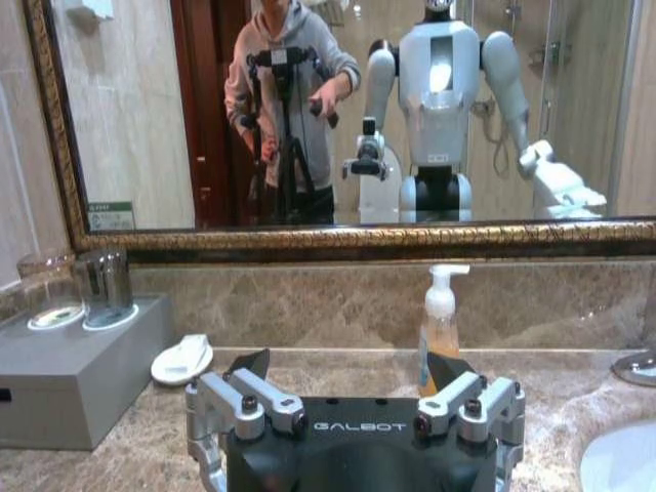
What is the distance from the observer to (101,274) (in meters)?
0.469

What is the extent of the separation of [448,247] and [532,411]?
0.613 ft

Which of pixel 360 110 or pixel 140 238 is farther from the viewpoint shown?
pixel 360 110

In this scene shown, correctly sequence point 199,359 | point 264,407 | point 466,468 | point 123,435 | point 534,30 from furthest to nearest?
point 534,30 → point 199,359 → point 123,435 → point 264,407 → point 466,468

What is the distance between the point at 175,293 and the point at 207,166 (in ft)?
3.930

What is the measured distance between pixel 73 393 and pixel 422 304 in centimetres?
45.8

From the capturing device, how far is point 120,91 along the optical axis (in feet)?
2.487

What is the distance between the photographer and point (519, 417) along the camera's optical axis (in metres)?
0.137

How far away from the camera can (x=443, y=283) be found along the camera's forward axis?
409 mm

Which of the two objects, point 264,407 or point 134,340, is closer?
point 264,407

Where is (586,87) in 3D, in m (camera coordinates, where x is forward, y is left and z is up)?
(1.901, -1.470, 0.693)

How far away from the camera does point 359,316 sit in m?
0.516

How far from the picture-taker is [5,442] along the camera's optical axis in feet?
1.307

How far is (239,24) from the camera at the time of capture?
60.69 inches

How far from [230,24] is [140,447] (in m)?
1.520

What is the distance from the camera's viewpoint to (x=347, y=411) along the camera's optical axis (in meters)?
0.127

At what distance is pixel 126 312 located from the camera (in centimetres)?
49.4

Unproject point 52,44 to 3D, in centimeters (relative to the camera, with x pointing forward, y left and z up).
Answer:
(49.6, 42.0, 22.8)

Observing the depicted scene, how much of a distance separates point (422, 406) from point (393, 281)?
0.388m

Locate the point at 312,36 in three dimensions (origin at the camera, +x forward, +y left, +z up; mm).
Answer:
(1270, 78, 610)

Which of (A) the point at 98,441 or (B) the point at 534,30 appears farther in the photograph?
(B) the point at 534,30

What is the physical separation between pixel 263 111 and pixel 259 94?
0.162 ft

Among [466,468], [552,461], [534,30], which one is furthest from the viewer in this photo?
[534,30]
